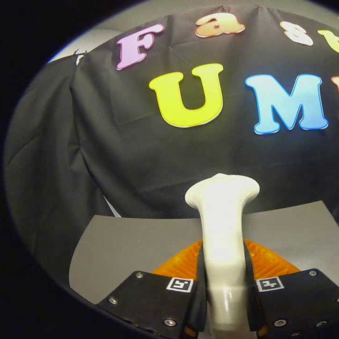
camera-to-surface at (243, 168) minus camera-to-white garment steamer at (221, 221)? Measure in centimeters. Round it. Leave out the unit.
51
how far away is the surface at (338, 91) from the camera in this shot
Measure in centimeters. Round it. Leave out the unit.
28
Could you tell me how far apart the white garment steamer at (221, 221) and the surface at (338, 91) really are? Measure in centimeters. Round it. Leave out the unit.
83
